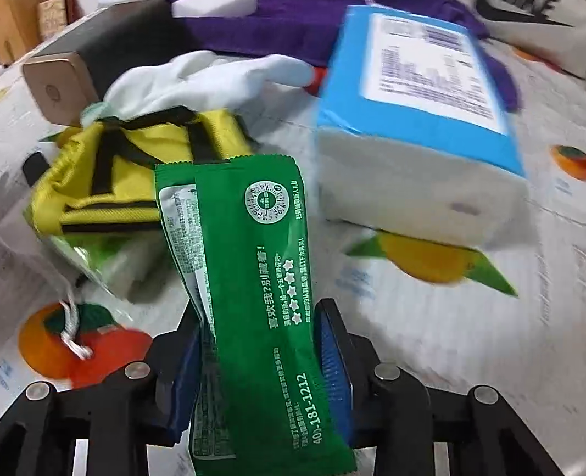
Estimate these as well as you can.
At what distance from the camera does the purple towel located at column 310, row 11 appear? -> Roughly 32.6 centimeters
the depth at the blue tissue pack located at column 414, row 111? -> Roughly 12.0 centimeters
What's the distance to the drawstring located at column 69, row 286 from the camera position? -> Roughly 13.6 centimeters
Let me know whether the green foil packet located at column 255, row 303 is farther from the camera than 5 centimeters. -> Yes
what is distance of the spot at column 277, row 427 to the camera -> Roughly 9.1 centimeters
